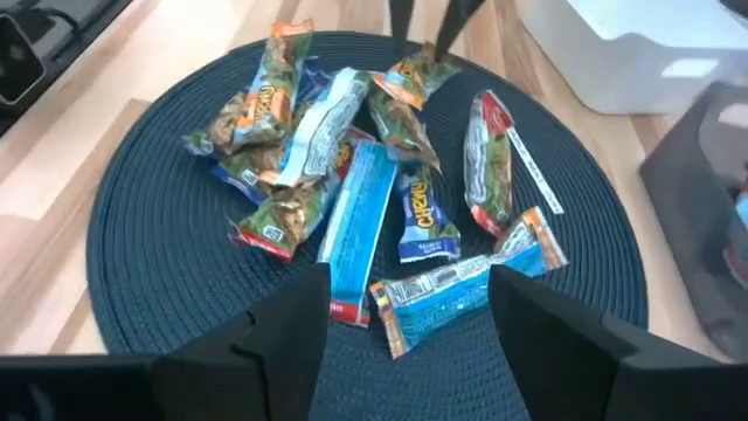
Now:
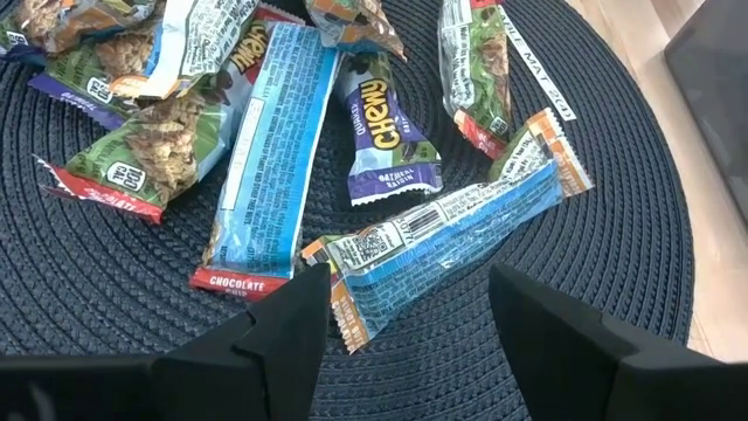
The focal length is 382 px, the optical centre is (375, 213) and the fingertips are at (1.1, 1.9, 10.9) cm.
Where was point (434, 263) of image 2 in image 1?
[451, 304]
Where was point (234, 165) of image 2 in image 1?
[330, 231]
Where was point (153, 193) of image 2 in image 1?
[287, 244]
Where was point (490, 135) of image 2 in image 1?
[496, 222]
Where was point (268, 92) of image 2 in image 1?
[352, 186]
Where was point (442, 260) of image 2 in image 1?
[457, 302]
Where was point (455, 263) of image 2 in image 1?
[466, 306]
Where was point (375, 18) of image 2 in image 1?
[424, 147]
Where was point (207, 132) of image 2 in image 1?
[313, 209]
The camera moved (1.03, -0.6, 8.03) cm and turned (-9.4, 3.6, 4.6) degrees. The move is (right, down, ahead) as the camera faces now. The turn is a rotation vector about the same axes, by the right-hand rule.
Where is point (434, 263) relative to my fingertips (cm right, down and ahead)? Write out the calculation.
Match in image 1: (451, 304)
Lens distortion: small
Corrected for the turn = (451, 304) rotated by (9.4, -3.6, -4.6) degrees = (429, 234)
Disparity in y = 234 − 263 = -29 px
Pixels from centre = 234 − 213 = 21 px
Depth = (focal length × move down − pixels from centre × move ahead) ÷ disparity = (382 × (-0.6) − 21 × 8.03) ÷ (-29) = (-229.2 − 168.63) ÷ (-29) = -397.83 ÷ (-29) = 13.7 cm
Right of the camera = (x − centre x) × depth ÷ focal length = (434 − 375) × 13.7 ÷ 382 = 2.1 cm
Down from the camera = (y − centre y) × depth ÷ focal length = (263 − 213) × 13.7 ÷ 382 = 1.8 cm
From the fingertips = (right, down, depth) − fingertips = (2.1, 1.8, 13.7) − (1.1, 1.9, 10.9) = (1.0, -0.1, 2.8) cm
Between the fingers? no
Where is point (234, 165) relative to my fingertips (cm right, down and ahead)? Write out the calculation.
Match in image 1: (330, 231)
Lens distortion: small
Corrected for the turn = (330, 231) rotated by (9.4, -3.6, -4.6) degrees = (304, 173)
Disparity in x = 304 − 234 = 70 px
Pixels from centre = 304 − 375 = -71 px
Depth = (focal length × move right − pixels from centre × move ahead) ÷ disparity = (382 × 1.03 − (-71) × 8.03) ÷ 70 = (393.46 − (-570.13)) ÷ 70 = 963.59 ÷ 70 = 13.8 cm
Right of the camera = (x − centre x) × depth ÷ focal length = (234 − 375) × 13.8 ÷ 382 = -5.1 cm
Down from the camera = (y − centre y) × depth ÷ focal length = (165 − 213) × 13.8 ÷ 382 = -1.7 cm
From the fingertips = (right, down, depth) − fingertips = (-5.1, -1.7, 13.8) − (1.1, 1.9, 10.9) = (-6.2, -3.6, 2.9) cm
Between the fingers? no
